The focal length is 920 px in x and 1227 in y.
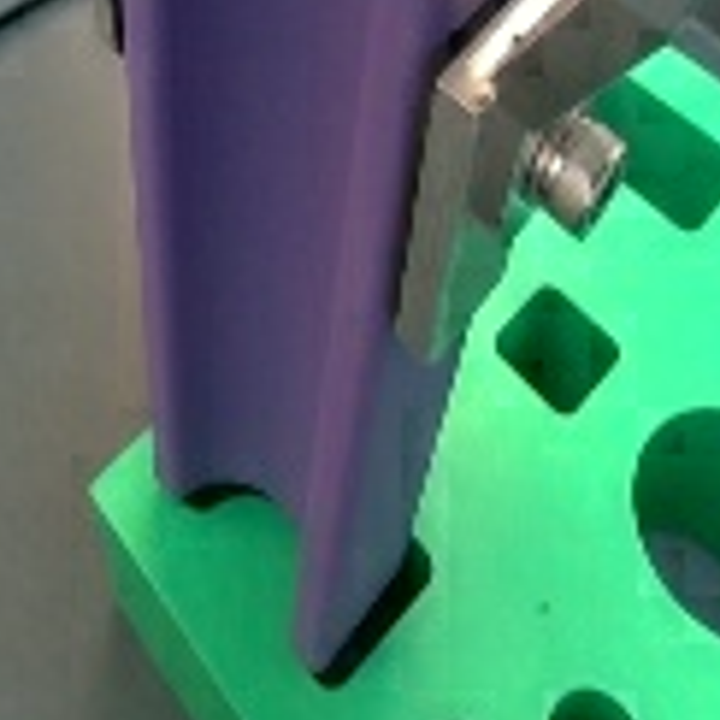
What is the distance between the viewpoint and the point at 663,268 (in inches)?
11.15

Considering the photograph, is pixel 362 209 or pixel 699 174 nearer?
pixel 362 209

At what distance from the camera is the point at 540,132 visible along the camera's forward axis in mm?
117

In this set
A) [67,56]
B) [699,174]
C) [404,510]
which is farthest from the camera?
[67,56]

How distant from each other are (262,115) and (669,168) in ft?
0.701

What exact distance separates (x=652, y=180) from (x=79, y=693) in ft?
0.759

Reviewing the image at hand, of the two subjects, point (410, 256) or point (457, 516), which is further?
point (457, 516)

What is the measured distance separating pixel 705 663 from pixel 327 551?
98mm

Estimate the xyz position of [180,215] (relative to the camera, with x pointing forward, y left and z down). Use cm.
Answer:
(17.2, 3.4, -2.1)

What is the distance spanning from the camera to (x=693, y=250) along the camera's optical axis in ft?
0.940

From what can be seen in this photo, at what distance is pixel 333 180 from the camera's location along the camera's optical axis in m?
0.153

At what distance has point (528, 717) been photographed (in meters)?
0.216

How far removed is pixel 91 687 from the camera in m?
0.262

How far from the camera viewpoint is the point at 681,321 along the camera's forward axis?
27.4cm

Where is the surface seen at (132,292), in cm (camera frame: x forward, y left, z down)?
(33.1, 8.3, -1.9)

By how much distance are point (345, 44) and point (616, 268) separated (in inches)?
6.47

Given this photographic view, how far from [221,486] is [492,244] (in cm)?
12.4

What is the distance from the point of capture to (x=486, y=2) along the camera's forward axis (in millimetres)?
115

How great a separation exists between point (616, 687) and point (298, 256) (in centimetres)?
11.2

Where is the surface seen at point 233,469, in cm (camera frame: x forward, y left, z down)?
(22.3, 3.1, 2.0)

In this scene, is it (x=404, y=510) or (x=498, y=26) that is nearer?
(x=498, y=26)

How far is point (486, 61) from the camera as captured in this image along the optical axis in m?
0.113

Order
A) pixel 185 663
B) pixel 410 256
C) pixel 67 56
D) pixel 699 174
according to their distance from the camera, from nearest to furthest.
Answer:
pixel 410 256, pixel 185 663, pixel 699 174, pixel 67 56
